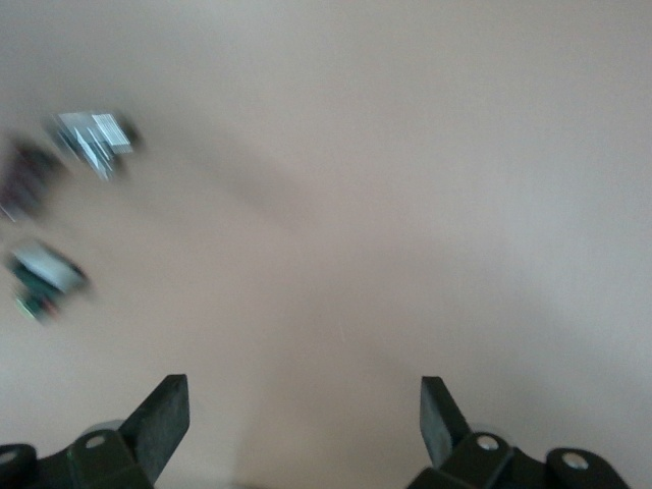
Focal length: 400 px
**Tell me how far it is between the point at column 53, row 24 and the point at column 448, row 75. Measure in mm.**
304

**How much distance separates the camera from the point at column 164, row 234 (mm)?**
345

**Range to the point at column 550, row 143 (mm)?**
305

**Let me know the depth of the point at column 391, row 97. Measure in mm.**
302

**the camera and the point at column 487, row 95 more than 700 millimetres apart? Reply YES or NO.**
NO

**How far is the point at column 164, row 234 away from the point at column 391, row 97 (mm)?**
223

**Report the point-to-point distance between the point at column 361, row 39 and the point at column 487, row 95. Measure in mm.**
104

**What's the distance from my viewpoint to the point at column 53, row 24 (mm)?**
301

